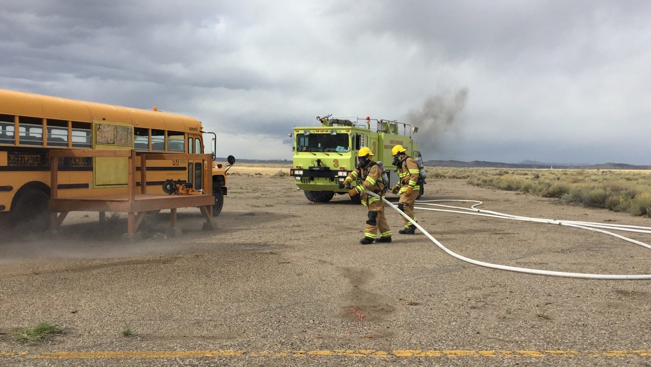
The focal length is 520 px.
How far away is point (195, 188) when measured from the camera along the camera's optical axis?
47.7 ft

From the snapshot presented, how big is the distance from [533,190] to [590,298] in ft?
78.5

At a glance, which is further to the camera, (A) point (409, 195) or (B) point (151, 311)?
(A) point (409, 195)

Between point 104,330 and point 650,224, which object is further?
point 650,224

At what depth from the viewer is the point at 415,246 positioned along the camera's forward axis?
9.65 m

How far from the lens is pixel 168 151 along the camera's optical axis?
1336cm

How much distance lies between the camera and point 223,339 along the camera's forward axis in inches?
174

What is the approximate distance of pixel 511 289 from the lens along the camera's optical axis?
20.6 feet

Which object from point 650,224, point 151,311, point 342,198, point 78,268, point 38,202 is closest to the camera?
point 151,311

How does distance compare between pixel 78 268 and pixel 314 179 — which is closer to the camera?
pixel 78 268

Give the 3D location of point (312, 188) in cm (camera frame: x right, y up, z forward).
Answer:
(-46, -17, 1891)

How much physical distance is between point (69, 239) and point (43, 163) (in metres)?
1.55

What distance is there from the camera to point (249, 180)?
4509 cm

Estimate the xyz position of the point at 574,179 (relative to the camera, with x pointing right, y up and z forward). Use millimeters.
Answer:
(20748, 354, 43594)

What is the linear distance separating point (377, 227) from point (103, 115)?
6.36 metres

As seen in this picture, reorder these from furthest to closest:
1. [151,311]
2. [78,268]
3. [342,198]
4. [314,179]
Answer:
[342,198] > [314,179] > [78,268] > [151,311]

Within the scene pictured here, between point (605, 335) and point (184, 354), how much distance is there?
3563 mm

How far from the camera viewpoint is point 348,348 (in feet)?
13.8

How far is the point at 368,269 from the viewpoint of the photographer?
7477 millimetres

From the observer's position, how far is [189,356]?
402 cm

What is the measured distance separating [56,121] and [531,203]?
17.7 m

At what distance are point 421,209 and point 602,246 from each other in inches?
316

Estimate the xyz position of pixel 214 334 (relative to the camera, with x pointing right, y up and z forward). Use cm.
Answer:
(-97, -131, 456)
